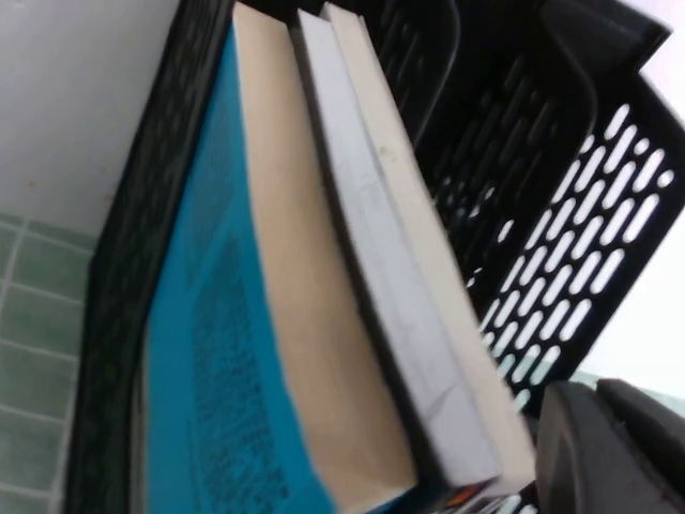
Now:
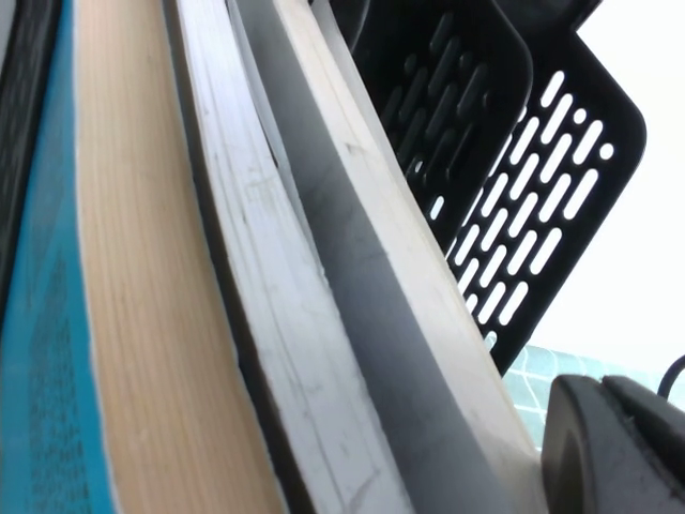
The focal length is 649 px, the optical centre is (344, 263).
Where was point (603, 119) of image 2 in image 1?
[664, 148]
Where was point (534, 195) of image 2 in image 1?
[598, 218]
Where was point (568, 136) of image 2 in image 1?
[632, 164]
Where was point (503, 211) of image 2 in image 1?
[569, 233]
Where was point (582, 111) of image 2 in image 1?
[645, 141]
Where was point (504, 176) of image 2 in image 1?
[572, 200]
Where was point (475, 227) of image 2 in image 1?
[542, 248]
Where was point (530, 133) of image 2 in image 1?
[596, 161]
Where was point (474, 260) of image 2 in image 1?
[541, 279]
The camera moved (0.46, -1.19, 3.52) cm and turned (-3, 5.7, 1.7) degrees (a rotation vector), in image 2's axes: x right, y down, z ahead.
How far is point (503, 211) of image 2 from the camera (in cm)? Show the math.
In image 1: (569, 233)
Lens distortion: small
Corrected for the turn = (569, 233) rotated by (3, -5.7, -1.7) degrees = (498, 195)
Parallax in y = 195 − 211 = -16 px
Pixels from centre = 195 − 263 = -68 px
Depth = (focal length × move down − pixels from centre × move ahead) ÷ parallax = (649 × (-1.19) − (-68) × 3.52) ÷ (-16) = (-772.31 − (-239.36)) ÷ (-16) = -532.95 ÷ (-16) = 33.3 cm
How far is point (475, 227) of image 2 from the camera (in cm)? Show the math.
In image 1: (542, 248)
Lens distortion: small
Corrected for the turn = (542, 248) rotated by (3, -5.7, -1.7) degrees = (473, 210)
Parallax in y = 210 − 227 = -17 px
Pixels from centre = 210 − 263 = -53 px
Depth = (focal length × move down − pixels from centre × move ahead) ÷ parallax = (649 × (-1.19) − (-53) × 3.52) ÷ (-17) = (-772.31 − (-186.56)) ÷ (-17) = -585.75 ÷ (-17) = 34.5 cm
